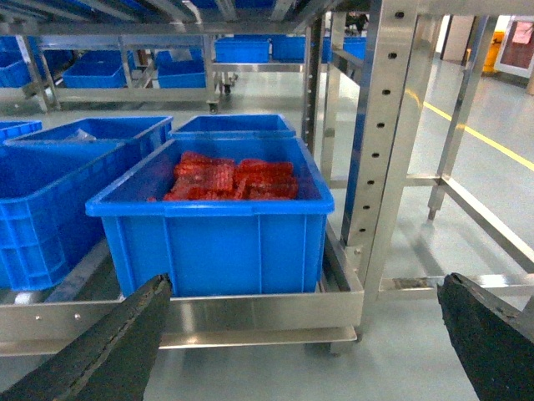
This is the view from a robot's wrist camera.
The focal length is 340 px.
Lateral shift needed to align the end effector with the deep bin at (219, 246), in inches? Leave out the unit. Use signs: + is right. -3.6
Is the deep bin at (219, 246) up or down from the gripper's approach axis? down
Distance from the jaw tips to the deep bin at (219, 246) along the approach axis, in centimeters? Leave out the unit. 31.8
